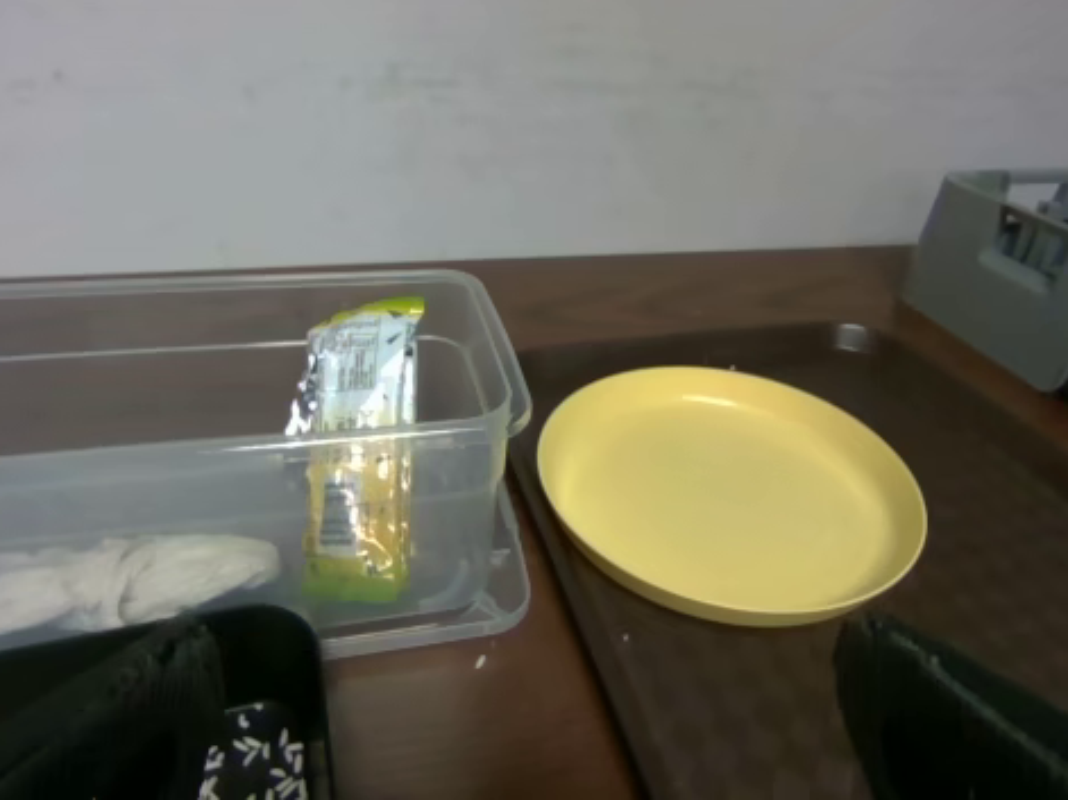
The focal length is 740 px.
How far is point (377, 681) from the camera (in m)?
0.27
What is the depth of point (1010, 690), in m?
0.07
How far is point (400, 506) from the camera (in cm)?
26.0
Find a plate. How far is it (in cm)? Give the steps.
Location: (738, 501)
Edge pixels: (541, 443), (920, 551)
Size in the image = √((920 − 541)² + (551 − 443)²) = 394 px
Physical size ≈ 18.0 cm
Depth = focal length × physical size / size in the image = 740 × 18.0 / 394 = 33.8 cm
